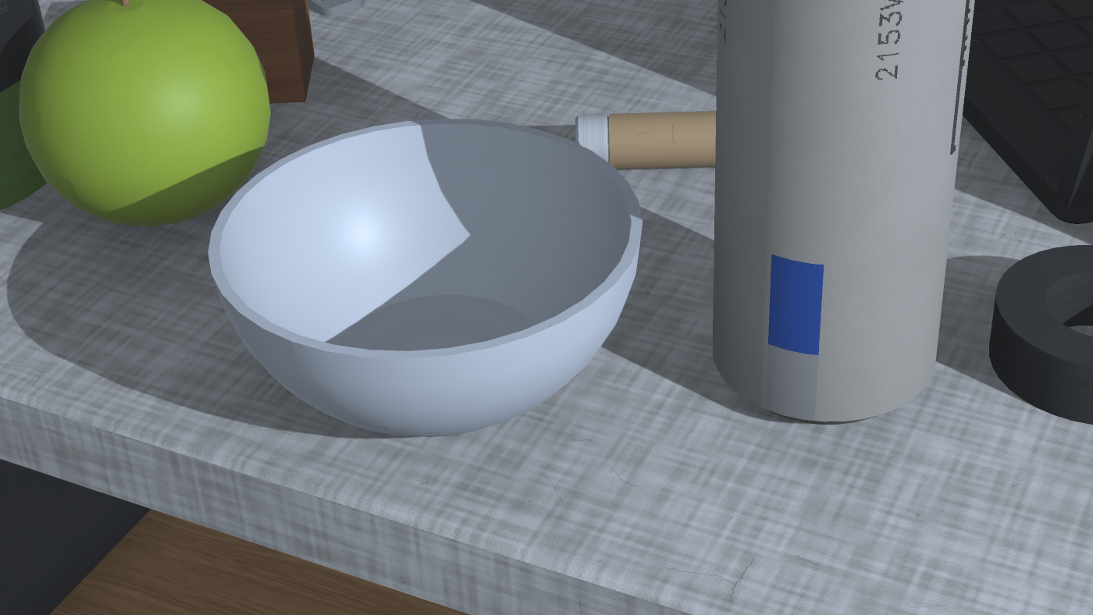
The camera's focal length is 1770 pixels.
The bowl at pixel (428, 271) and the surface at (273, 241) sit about 4.9 centimeters from each other.
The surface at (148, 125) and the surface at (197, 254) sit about 5.0 centimeters from each other.
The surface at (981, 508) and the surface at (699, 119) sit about 18.2 centimeters from each other.
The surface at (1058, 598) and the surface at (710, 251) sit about 16.9 centimeters from each other.
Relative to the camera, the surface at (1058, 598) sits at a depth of 42.3 centimeters.
